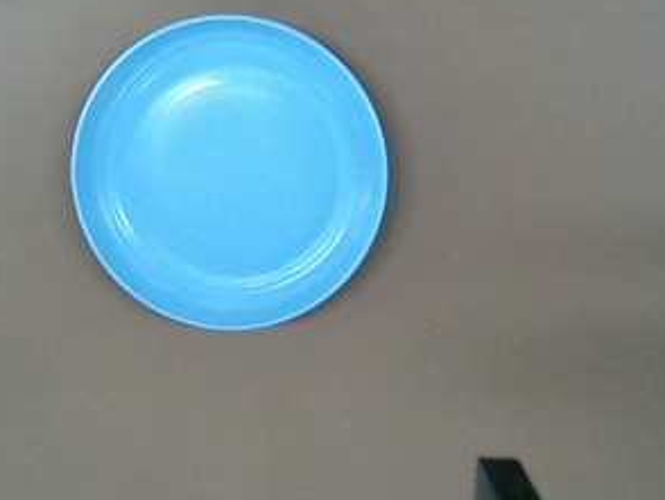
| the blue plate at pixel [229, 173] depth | 559 millimetres. |
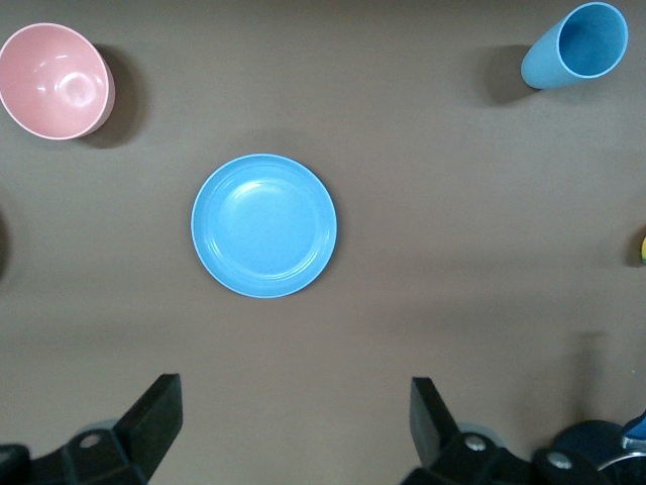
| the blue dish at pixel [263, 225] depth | 551 millimetres. |
